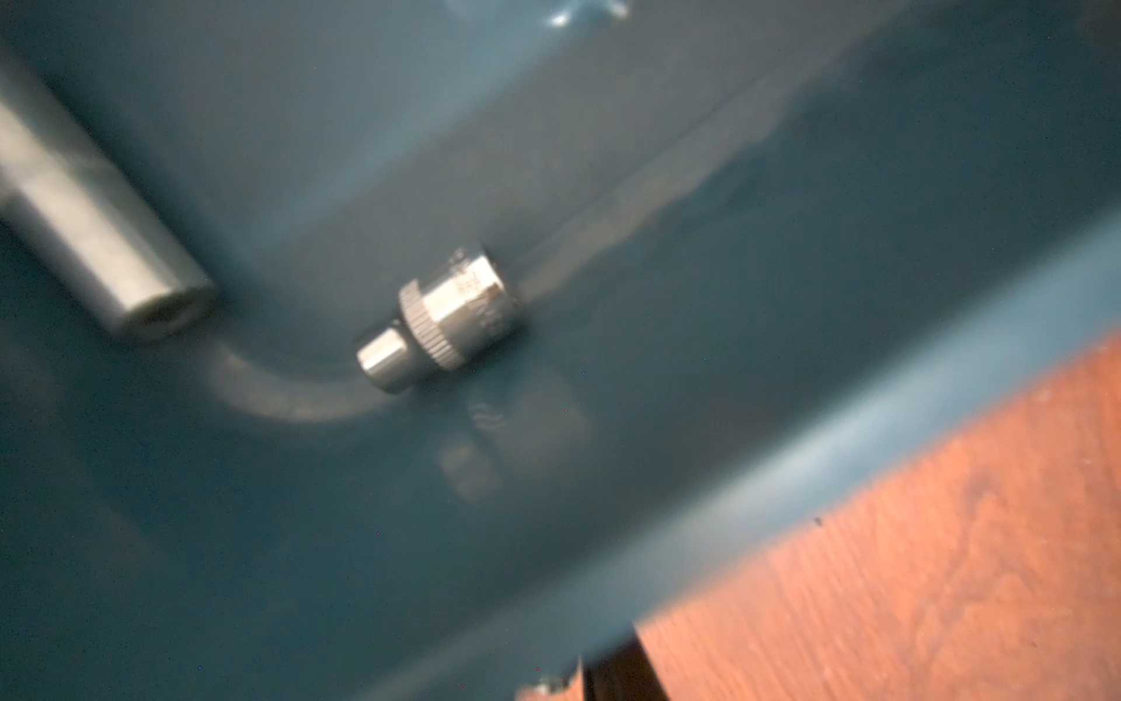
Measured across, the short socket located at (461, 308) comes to 1.6 cm.
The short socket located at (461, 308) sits 6.7 cm from the camera.
